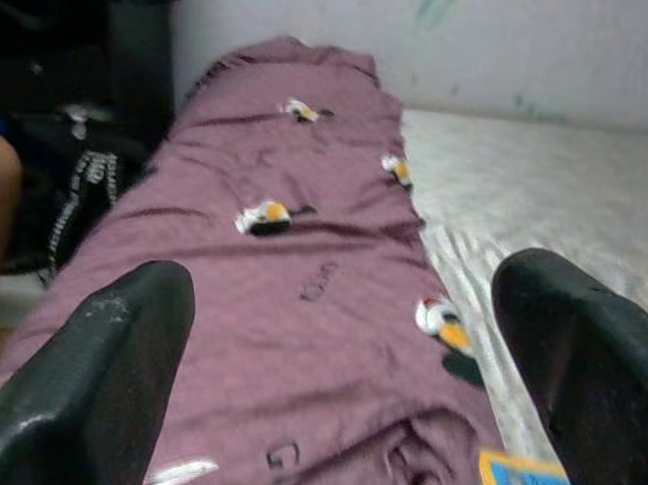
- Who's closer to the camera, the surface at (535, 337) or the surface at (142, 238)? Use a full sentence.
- Between the surface at (535, 337) and the surface at (142, 238), the one that comes first in depth is the surface at (535, 337).
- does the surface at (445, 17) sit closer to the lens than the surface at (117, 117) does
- no
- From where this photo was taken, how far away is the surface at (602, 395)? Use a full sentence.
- In camera coordinates, the surface at (602, 395) has a depth of 68 mm.
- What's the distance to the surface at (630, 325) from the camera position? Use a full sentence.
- From where the picture was taken, the surface at (630, 325) is about 68 mm away.
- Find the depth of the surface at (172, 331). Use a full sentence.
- The surface at (172, 331) lies at roughly 91 mm from the camera.
